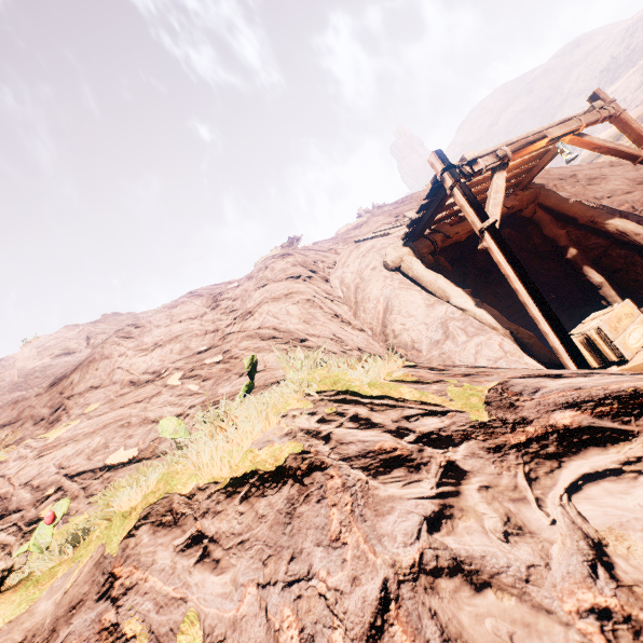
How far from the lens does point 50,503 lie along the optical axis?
4.16m

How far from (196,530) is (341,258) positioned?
330 inches

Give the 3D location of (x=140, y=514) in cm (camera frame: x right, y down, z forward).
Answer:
(-77, 82, 147)

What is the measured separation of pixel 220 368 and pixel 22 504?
120 inches

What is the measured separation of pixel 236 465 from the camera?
154cm

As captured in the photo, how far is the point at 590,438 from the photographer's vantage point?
1.14 metres

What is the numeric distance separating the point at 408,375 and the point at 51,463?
570 cm

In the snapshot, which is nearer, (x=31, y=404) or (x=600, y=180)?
(x=31, y=404)

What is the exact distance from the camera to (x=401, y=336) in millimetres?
6669

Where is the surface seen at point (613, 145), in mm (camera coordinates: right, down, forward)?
(6065, -3656, 7136)

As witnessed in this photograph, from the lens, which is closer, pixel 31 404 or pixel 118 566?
pixel 118 566

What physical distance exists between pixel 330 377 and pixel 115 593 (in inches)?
50.6

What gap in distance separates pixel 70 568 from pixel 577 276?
12.0 m

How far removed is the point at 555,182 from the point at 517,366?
338 inches

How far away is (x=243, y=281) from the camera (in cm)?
1008

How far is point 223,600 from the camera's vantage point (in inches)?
40.6

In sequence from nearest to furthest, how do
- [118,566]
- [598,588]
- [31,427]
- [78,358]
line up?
1. [598,588]
2. [118,566]
3. [31,427]
4. [78,358]

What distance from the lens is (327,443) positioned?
4.71 ft

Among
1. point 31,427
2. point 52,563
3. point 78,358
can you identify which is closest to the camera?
point 52,563

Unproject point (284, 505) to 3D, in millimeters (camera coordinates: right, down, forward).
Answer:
(-132, 657, 1219)

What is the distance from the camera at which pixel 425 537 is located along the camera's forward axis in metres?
0.94

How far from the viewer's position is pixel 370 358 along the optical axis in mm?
2492

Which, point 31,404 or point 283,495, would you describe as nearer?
point 283,495
